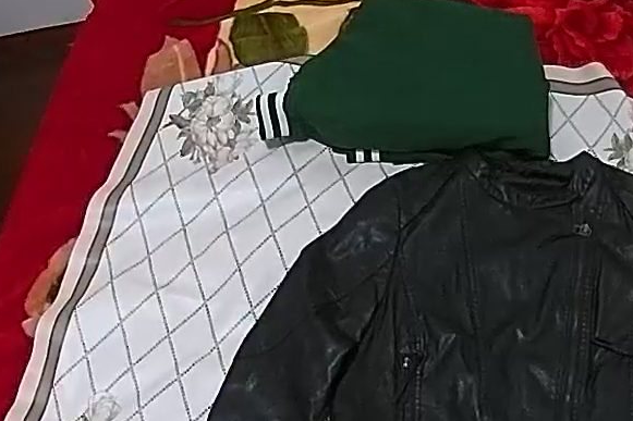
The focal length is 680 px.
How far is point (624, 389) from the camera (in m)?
0.68
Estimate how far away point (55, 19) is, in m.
1.68
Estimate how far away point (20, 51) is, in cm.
171.3
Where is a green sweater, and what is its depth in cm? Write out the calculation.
Position in the image: (421, 75)
Endpoints: (295, 74), (544, 74)
Apparent size = 544 − 295 = 249 px
Actual size ≈ 33.1 cm
Depth = focal length × actual size / apparent size = 680 × 33.1 / 249 = 90.4 cm
